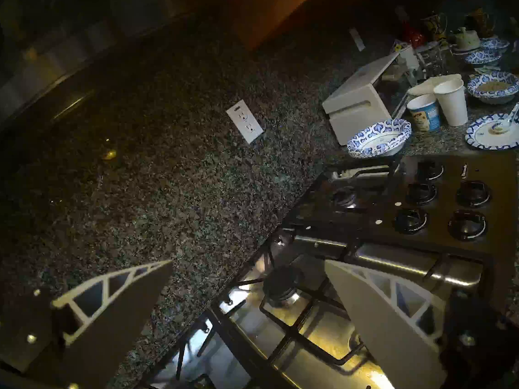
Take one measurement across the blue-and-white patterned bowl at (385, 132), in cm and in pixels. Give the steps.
Real span ≈ 17.7 cm
Opposite edges: (348, 142), (410, 135)
Span in the image = √((410 − 348)² + (142 − 135)²) = 62 px
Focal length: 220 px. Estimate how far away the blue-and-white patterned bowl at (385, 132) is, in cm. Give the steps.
Depth = focal length × real span ÷ span in the image = 220 × 17.7 ÷ 62 = 62.8 cm
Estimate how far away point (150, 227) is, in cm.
51.2
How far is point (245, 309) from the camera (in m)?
0.465
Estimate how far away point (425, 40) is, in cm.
104.1
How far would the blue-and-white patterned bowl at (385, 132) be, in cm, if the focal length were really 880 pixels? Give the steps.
Depth = focal length × real span ÷ span in the image = 880 × 17.7 ÷ 62 = 251.2 cm
